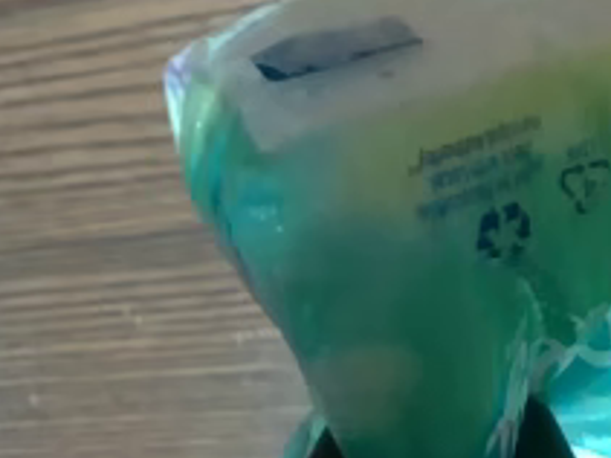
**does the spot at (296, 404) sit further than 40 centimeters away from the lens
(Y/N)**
N

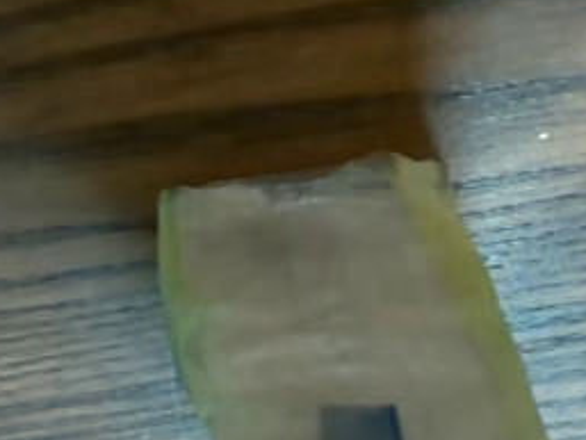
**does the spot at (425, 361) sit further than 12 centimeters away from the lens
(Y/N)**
N

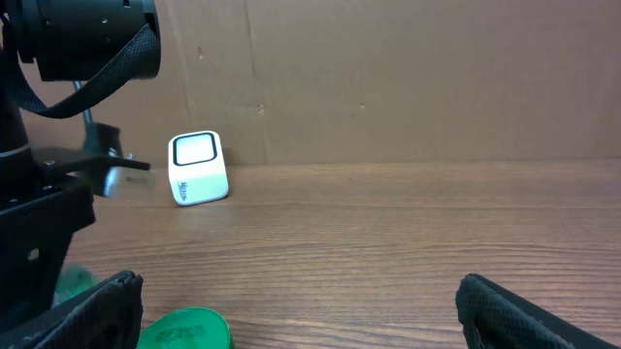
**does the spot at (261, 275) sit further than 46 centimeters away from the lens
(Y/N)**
N

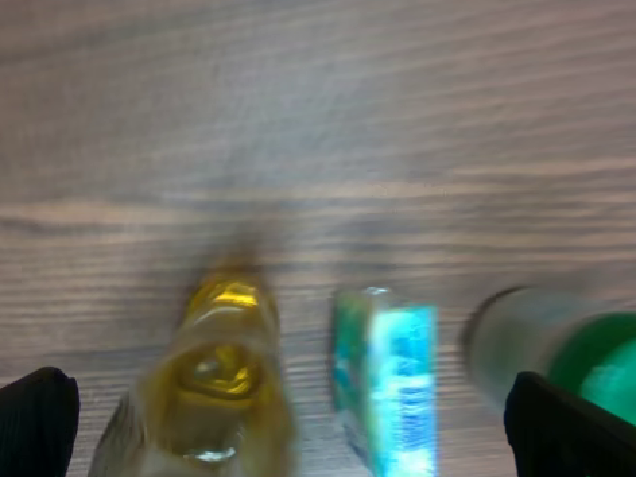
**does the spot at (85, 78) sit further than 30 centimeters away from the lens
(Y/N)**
N

